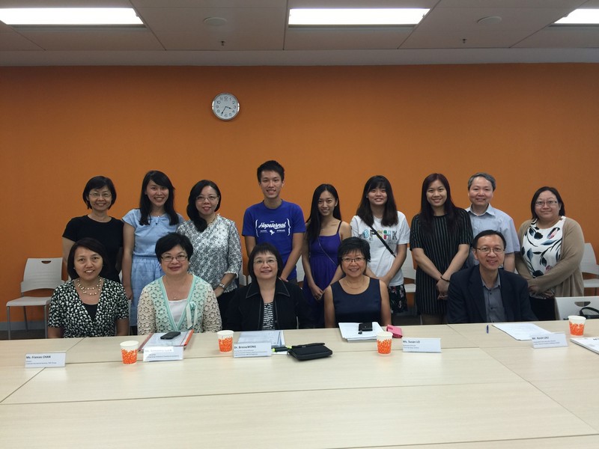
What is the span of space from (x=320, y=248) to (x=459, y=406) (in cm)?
184

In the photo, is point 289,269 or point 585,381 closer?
point 585,381

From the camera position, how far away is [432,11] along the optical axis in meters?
3.60

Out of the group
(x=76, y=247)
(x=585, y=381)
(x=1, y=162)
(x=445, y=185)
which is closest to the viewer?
(x=585, y=381)

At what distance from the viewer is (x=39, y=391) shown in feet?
5.88

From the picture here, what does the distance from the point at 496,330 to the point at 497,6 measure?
250cm

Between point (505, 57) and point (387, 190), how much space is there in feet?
8.84

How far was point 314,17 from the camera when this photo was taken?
3.73 m

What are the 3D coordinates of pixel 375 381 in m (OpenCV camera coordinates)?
(0.30, 0.62, 1.82)

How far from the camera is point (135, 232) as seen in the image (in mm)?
3229

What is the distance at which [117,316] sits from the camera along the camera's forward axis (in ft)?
8.84

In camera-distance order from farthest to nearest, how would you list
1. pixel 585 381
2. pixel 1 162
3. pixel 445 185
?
pixel 1 162, pixel 445 185, pixel 585 381

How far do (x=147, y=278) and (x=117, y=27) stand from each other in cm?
215

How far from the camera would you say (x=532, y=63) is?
16.6 feet

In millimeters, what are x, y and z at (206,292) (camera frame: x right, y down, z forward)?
(-536, 394, 2648)

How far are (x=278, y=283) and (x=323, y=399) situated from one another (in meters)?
1.22

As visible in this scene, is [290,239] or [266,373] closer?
[266,373]

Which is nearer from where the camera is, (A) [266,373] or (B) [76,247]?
(A) [266,373]

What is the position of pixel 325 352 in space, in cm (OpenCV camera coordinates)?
(12, 59, 211)

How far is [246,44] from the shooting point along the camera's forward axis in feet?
13.9

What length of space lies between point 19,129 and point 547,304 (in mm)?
5204

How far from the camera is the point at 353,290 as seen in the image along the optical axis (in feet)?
9.20

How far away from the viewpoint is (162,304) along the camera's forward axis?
2.57 meters
